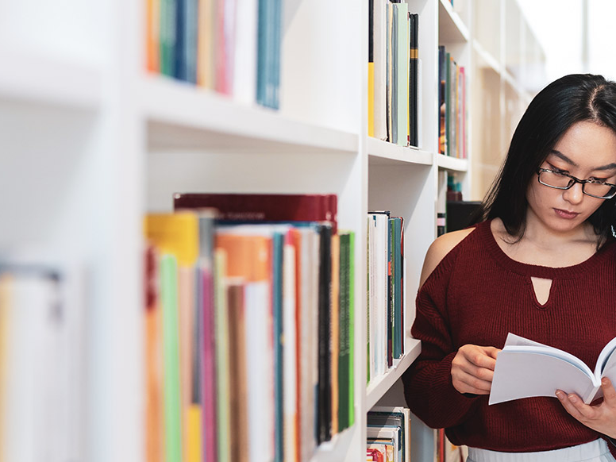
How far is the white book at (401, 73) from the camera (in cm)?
175.8
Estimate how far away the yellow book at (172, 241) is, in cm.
74.5
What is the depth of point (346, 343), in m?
1.179
